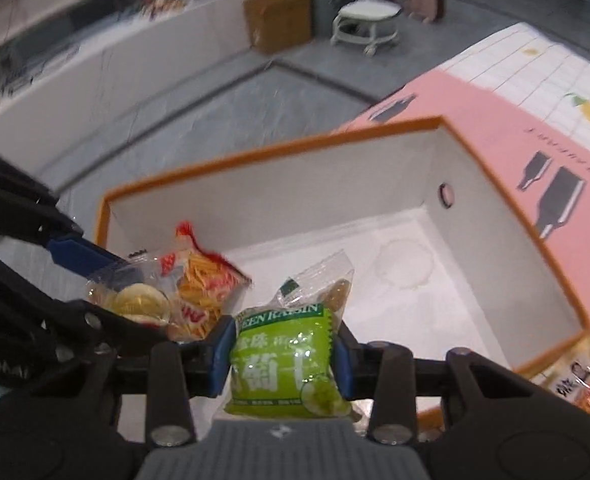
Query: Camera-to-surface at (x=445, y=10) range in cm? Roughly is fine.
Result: 186 centimeters
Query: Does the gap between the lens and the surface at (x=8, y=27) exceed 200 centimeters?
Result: no
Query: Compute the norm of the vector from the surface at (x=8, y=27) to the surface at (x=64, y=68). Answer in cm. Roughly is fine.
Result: 37 centimeters
